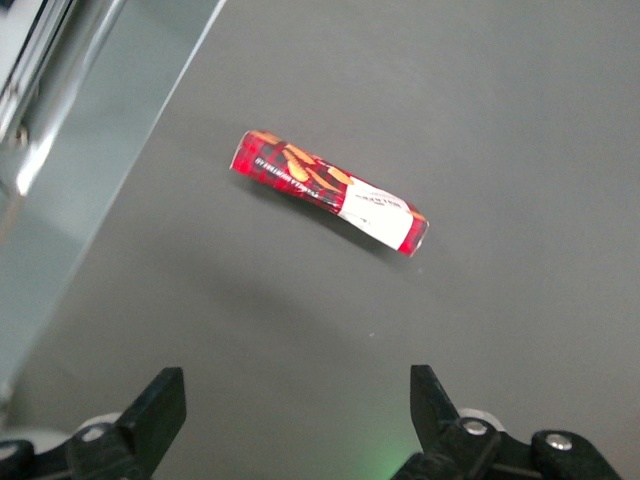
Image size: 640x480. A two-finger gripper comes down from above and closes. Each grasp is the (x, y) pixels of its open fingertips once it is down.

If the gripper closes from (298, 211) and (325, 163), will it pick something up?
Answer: Yes

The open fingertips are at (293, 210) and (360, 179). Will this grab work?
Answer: Yes

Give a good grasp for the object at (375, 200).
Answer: [[326, 227], [363, 176]]

